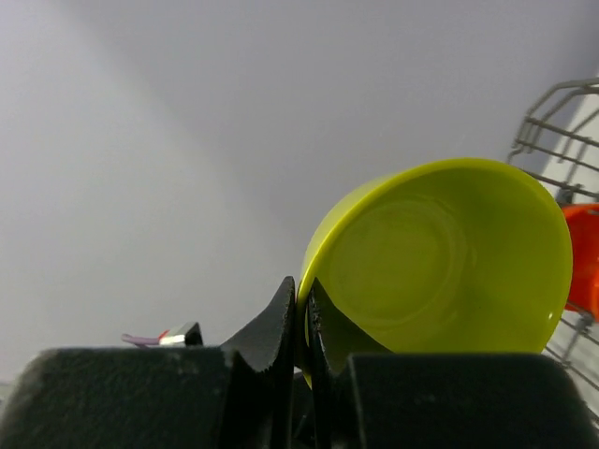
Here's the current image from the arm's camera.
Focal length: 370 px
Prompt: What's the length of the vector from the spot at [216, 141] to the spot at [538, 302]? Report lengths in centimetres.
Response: 48.1 cm

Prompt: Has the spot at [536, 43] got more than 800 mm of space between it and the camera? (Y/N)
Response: N

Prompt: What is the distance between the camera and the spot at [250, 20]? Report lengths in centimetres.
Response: 47.5 cm

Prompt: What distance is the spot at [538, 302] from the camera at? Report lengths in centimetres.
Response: 15.4 cm

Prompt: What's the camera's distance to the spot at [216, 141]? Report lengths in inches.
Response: 21.4 in

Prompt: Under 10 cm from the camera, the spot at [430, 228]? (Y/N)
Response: N

